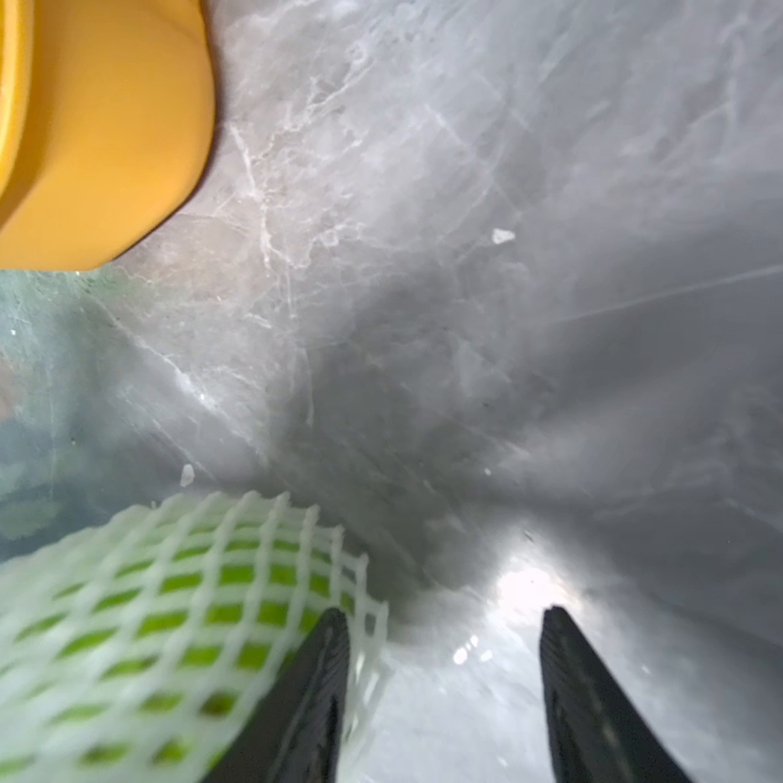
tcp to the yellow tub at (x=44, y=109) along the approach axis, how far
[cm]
8.2
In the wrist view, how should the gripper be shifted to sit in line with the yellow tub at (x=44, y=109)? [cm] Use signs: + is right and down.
-11.3, -9.7
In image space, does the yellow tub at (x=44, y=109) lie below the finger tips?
no
